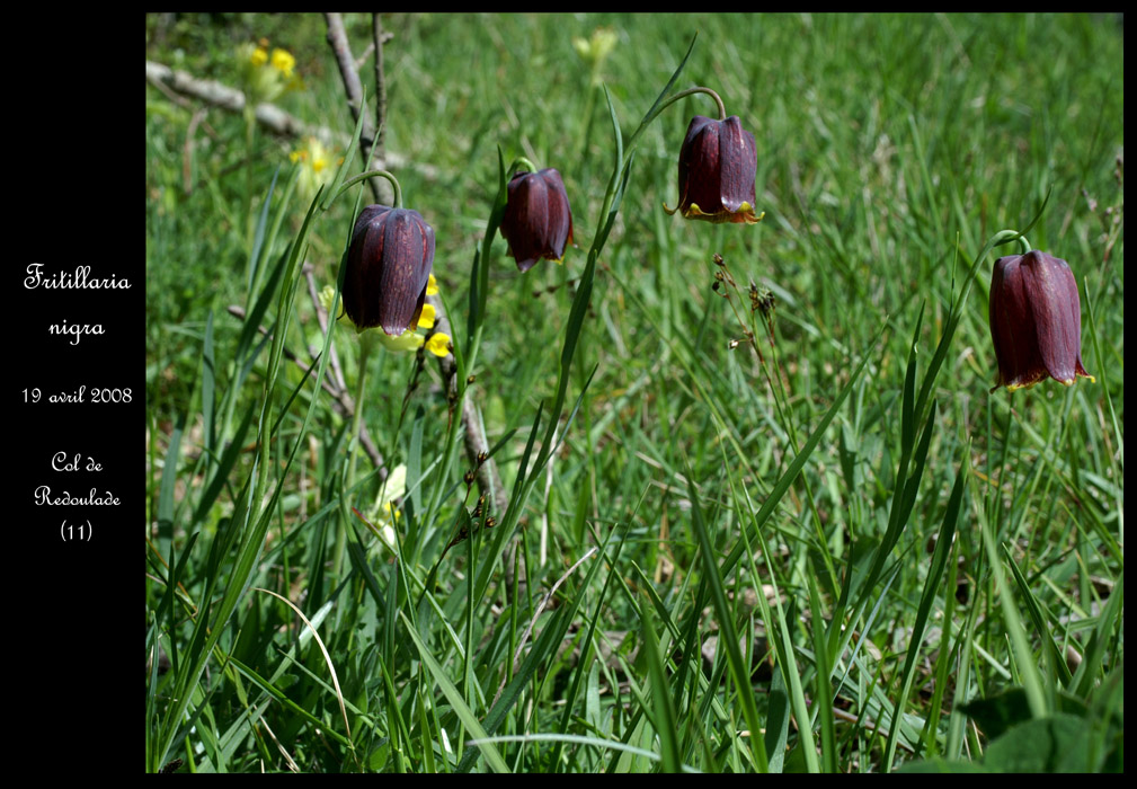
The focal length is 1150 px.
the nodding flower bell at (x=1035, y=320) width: 2.4 centimetres
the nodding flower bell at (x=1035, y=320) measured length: 3.4 centimetres
